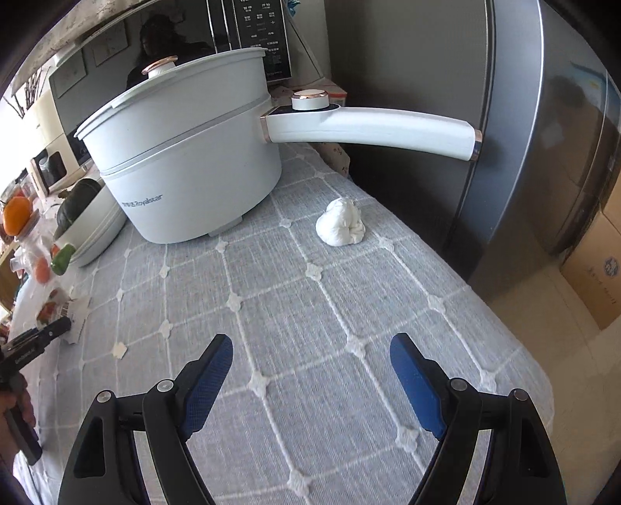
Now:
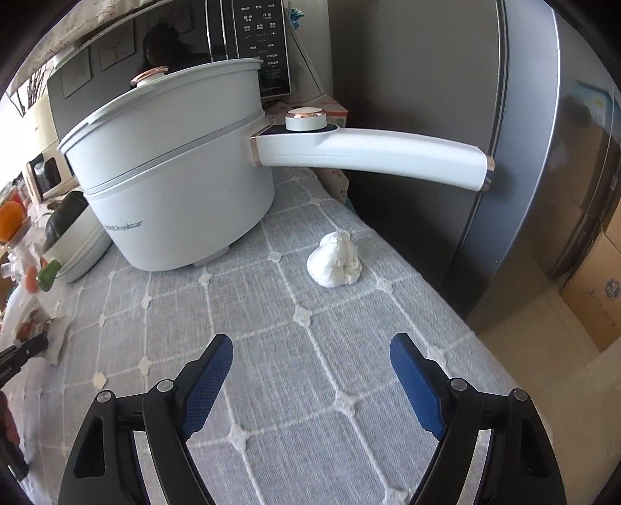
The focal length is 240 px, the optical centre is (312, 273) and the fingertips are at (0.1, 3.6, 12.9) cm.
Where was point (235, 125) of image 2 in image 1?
[246, 107]
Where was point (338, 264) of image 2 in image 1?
[345, 224]
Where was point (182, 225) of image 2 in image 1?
[199, 198]
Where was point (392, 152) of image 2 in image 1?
[389, 127]
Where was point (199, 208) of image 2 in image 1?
[215, 181]
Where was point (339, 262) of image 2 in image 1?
[345, 223]
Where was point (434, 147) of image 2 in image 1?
[427, 121]
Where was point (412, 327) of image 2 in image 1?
[413, 279]
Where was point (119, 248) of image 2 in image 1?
[135, 225]
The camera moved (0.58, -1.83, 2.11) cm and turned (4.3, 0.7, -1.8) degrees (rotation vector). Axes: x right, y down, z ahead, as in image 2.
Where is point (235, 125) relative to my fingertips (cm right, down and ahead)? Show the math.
Same point in image 1: (246, 107)
Lens distortion: noticeable, but triangulation still works here
Without the rotation = (246, 107) rotated by (-4.3, -0.7, 1.8) degrees = (251, 130)
Parallax in x = 251 - 235 = 16 px
Pixels from centre = 251 - 312 = -61 px
Depth = (focal length * move right - pixels from centre * move ahead) / parallax = (240 * 0.58 - (-61) * 2.11) / 16 = (139.2 - (-128.71)) / 16 = 267.91 / 16 = 16.7 cm
Right of the camera ~ -6.5 cm
Down from the camera ~ -12.4 cm
Offset = (right, down, depth) - fingertips = (-6.5, -12.4, 16.7) - (0.1, 3.6, 12.9) = (-6.6, -16.0, 3.8) cm
Between the fingers? no
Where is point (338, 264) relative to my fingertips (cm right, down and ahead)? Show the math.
Same point in image 1: (345, 224)
Lens distortion: small
Without the rotation = (345, 224) rotated by (-4.3, -0.7, 1.8) degrees = (343, 244)
Parallax in y = 244 - 264 = -20 px
Pixels from centre = 244 - 273 = -29 px
Depth = (focal length * move down - pixels from centre * move ahead) / parallax = (240 * (-1.83) - (-29) * 2.11) / (-20) = (-439.2 - (-61.19)) / (-20) = -378.01 / (-20) = 18.9 cm
Right of the camera = (x - centre x) * depth / focal length = (338 - 312) * 18.9 / 240 = 2.0 cm
Down from the camera = (y - centre y) * depth / focal length = (264 - 273) * 18.9 / 240 = -0.7 cm
Offset = (right, down, depth) - fingertips = (2.0, -0.7, 18.9) - (0.1, 3.6, 12.9) = (1.9, -4.3, 6.0) cm
Between the fingers? no
